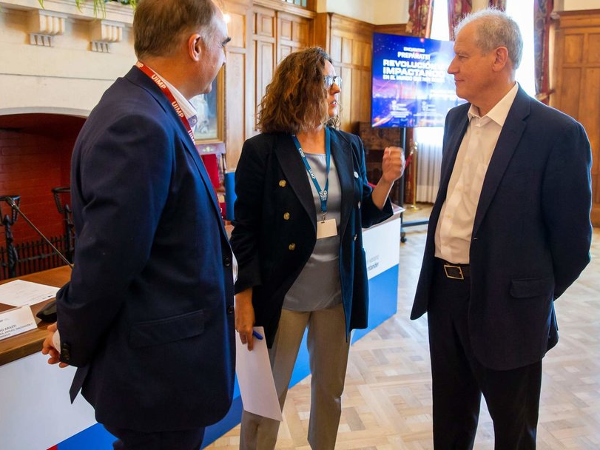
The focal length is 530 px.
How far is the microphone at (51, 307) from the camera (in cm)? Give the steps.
Edge pixels: (12, 199), (43, 322)
Real size parallel to the image plane ≈ 37.6 cm
Apparent size = √((43 − 12)² + (322 − 199)²) = 127 px
Distance = focal length × real size / apparent size = 530 × 37.6 / 127 = 156.9 cm
